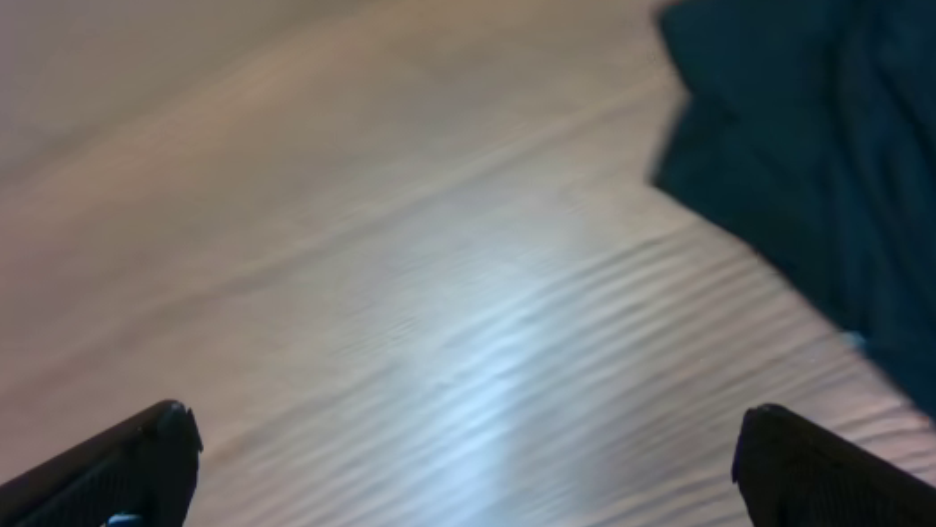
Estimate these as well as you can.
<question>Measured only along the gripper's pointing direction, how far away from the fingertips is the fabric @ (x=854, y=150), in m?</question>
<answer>0.242 m</answer>
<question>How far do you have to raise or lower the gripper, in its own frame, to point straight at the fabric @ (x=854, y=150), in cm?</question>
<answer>2.8 cm down</answer>
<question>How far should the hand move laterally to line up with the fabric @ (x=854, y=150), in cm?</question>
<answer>21.8 cm to the right</answer>
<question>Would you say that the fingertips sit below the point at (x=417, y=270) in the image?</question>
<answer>yes</answer>
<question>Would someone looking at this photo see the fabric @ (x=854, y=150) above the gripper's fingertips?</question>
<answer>yes</answer>
